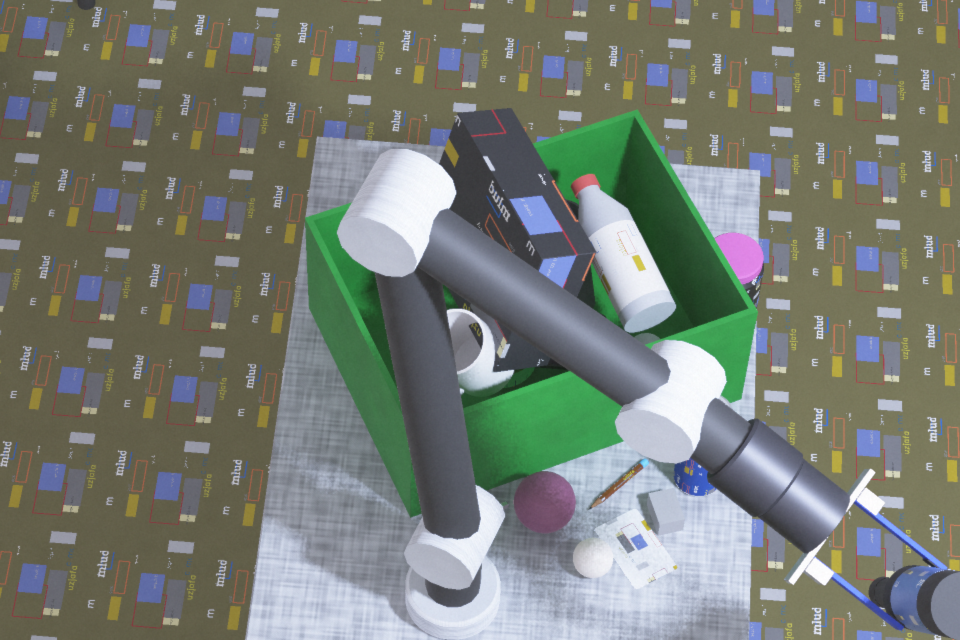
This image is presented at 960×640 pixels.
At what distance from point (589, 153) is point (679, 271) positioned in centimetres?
16.7

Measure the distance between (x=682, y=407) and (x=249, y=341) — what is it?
1578 millimetres

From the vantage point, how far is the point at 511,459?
2.96 meters

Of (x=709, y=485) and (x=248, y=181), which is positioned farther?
(x=248, y=181)

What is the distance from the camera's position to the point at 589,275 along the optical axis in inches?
120.32

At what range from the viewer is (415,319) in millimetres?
2469

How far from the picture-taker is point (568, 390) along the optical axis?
2.89 meters

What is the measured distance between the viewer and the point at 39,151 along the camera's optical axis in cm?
413.3

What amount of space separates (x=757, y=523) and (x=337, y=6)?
1113 millimetres

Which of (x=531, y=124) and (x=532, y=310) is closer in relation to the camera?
(x=532, y=310)

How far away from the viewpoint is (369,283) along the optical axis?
122.74 inches

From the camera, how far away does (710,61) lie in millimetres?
4268

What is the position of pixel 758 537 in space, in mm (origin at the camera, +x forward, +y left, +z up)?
(3779, -383, -299)

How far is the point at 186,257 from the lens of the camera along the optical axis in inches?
158.54

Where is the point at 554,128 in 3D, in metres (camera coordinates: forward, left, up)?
(4.184, -0.114, 0.292)

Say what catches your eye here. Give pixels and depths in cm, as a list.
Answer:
- bottle [622, 258]: 295.1 cm
- ball [544, 502]: 290.7 cm

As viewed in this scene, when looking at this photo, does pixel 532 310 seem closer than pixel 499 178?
Yes

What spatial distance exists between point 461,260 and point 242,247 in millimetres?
1685
